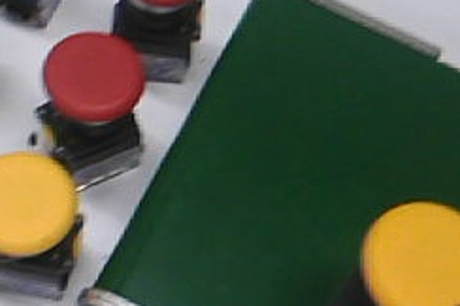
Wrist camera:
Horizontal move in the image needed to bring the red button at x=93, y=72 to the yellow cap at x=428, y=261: right.
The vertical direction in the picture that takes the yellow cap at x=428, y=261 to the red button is up.
